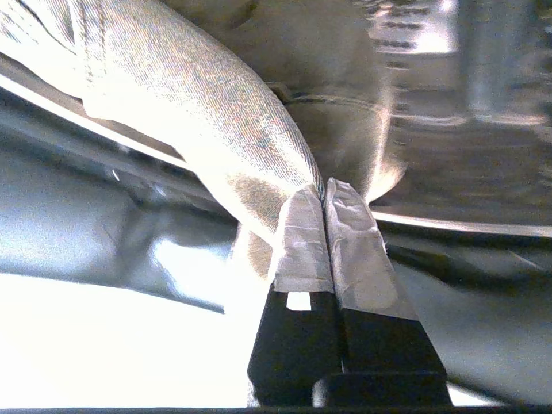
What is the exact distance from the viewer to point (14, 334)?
555mm

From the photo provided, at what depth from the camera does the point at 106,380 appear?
2.018ft

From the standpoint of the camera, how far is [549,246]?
0.218 meters

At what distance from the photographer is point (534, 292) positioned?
0.215 m

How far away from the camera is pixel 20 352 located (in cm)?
55.9

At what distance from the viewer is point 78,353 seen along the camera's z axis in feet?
1.956

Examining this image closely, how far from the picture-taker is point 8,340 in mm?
552
